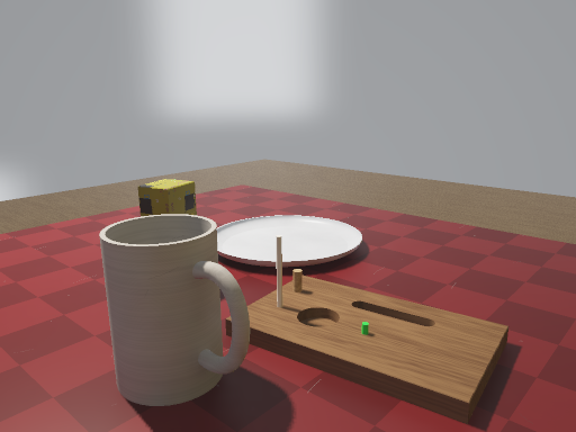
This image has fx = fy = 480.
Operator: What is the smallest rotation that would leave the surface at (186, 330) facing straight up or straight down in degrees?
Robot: 90
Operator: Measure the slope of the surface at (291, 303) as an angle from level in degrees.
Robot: 0
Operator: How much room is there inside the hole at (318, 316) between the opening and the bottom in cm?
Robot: 0.9
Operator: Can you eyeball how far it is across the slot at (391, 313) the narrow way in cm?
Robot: 1.3
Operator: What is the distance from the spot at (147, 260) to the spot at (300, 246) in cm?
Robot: 30.9
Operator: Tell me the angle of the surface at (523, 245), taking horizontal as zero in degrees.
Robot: 0
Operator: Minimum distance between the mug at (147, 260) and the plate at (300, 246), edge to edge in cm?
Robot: 14.5
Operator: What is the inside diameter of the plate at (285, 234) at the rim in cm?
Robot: 17.7
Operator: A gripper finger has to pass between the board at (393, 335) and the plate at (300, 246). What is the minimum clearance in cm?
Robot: 3.4
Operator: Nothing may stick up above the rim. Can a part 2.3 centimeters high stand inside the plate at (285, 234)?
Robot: nope
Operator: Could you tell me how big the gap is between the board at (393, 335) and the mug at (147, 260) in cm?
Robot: 2.4
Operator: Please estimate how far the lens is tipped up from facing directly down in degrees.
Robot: 75
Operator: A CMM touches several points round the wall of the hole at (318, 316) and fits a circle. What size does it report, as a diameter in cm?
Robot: 3.2
